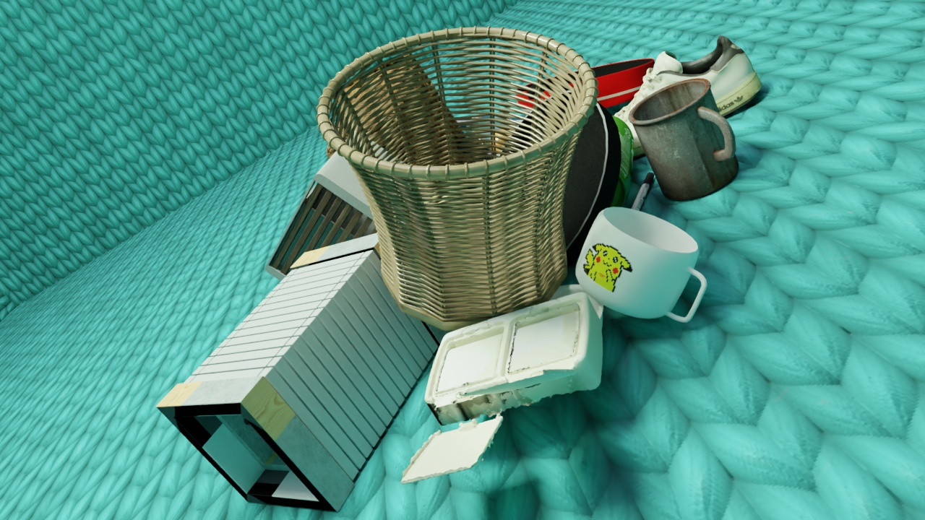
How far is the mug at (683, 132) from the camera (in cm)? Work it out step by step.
Edges: (662, 87), (711, 194)
True size ≈ 12.7 cm
Size in pixels = sqrt((711 - 662)^2 + (194 - 87)^2) = 118 px
Focal length ≈ 660 px
Depth = focal length * true size / size in pixels = 660 * 12.7 / 118 = 71.0 cm
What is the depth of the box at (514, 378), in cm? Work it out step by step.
Edges: (402, 474), (602, 346)
True size ≈ 18.2 cm
Size in pixels = sqrt((602 - 402)^2 + (474 - 346)^2) = 237 px
Depth = focal length * true size / size in pixels = 660 * 18.2 / 237 = 50.7 cm
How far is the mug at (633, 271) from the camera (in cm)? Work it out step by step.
Edges: (583, 245), (704, 292)
True size ≈ 11.3 cm
Size in pixels = sqrt((704 - 583)^2 + (292 - 245)^2) = 130 px
Depth = focal length * true size / size in pixels = 660 * 11.3 / 130 = 57.4 cm
